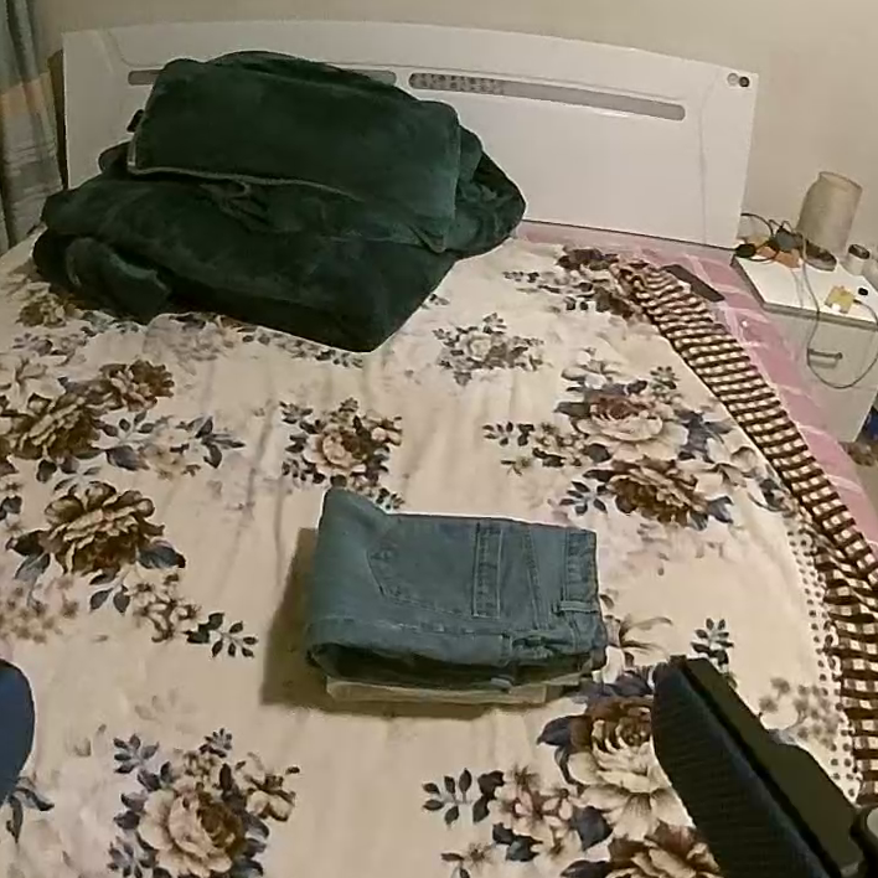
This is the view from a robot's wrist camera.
Give the true size of the pants at (454, 592) along its longest axis. (Unit: m)
If something is missing from the image, reply "absent".
=> roughly 0.32 meters
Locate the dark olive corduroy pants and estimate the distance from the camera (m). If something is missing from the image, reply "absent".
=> absent
Locate the dark green blanket and estimate the distance from the camera (m). If something is missing from the image, reply "absent".
=> (272, 207), 1.37 meters
